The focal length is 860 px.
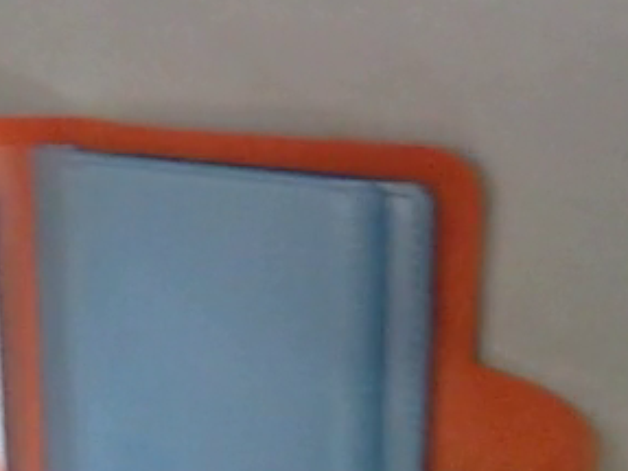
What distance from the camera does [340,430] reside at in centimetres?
12.8

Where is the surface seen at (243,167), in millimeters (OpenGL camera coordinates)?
(-10, 10, -130)

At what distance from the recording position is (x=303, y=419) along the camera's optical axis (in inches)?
5.14

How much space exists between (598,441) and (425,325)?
0.093 ft

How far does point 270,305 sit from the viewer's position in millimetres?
130

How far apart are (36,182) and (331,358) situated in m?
0.058

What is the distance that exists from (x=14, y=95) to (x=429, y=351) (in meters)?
0.086

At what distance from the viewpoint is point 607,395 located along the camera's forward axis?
0.113 metres

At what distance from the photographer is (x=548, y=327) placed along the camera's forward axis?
4.54 inches

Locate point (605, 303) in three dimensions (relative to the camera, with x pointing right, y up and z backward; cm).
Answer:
(3.8, -0.9, -11.1)

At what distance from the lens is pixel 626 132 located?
0.349 ft

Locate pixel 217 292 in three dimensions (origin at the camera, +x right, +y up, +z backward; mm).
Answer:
(-15, -9, -134)

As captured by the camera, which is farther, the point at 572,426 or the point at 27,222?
the point at 27,222

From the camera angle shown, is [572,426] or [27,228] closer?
[572,426]

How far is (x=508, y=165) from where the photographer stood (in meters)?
0.114

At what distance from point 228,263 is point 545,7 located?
0.193 feet

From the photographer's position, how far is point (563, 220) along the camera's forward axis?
0.367 ft

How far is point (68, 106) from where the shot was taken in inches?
5.83

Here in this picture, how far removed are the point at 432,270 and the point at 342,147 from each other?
22 mm

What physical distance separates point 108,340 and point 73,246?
0.66 inches

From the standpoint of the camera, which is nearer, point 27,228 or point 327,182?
point 327,182
